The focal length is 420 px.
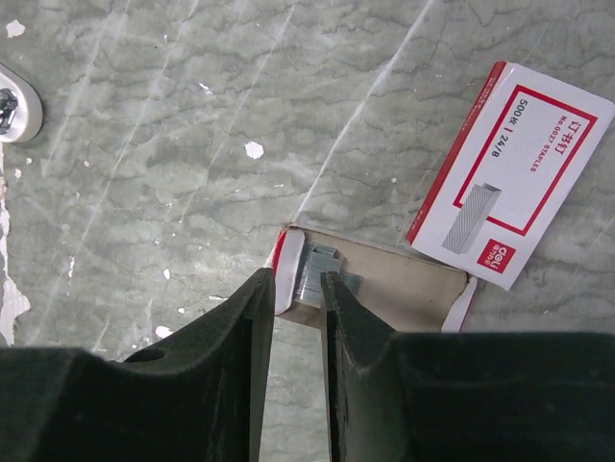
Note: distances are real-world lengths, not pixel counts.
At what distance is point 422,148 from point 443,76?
0.084 feet

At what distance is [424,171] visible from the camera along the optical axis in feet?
0.503

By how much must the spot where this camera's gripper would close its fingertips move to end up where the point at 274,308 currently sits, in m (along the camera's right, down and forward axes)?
(-0.010, 0.013, 0.020)

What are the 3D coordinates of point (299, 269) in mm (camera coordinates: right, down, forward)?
(-3, 15, 165)

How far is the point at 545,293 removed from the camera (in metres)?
0.155

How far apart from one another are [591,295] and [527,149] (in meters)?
0.064

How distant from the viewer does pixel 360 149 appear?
15.6 centimetres

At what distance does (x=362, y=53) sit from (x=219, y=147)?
6.5 centimetres

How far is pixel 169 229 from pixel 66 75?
2.97 inches

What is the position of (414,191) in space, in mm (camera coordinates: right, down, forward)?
(40, -15, 156)

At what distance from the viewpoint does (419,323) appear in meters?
0.166

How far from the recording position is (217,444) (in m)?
0.068

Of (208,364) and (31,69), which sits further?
(31,69)

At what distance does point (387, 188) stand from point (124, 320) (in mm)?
135

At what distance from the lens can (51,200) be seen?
187mm

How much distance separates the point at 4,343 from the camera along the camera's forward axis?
213 mm

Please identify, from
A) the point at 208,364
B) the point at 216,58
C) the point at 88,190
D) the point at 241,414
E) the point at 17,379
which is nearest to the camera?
the point at 17,379

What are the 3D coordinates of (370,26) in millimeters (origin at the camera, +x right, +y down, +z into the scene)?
(22, -72, 145)

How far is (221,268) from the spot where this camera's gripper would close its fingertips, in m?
0.044

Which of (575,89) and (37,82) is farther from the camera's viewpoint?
(37,82)

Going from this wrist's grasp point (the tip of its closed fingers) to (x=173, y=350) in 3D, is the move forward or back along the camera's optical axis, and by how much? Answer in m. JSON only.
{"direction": "back", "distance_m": 0.072}

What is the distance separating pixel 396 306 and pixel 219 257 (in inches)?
3.00

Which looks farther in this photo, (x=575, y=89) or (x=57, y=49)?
(x=57, y=49)

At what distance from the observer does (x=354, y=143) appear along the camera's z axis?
15.6 centimetres

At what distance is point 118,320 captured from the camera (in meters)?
0.196

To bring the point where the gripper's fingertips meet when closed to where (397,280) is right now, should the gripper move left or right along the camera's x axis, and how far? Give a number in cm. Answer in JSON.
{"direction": "right", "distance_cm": 3.9}

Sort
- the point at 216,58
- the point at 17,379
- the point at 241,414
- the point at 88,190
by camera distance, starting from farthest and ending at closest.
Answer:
the point at 88,190 > the point at 216,58 > the point at 241,414 > the point at 17,379
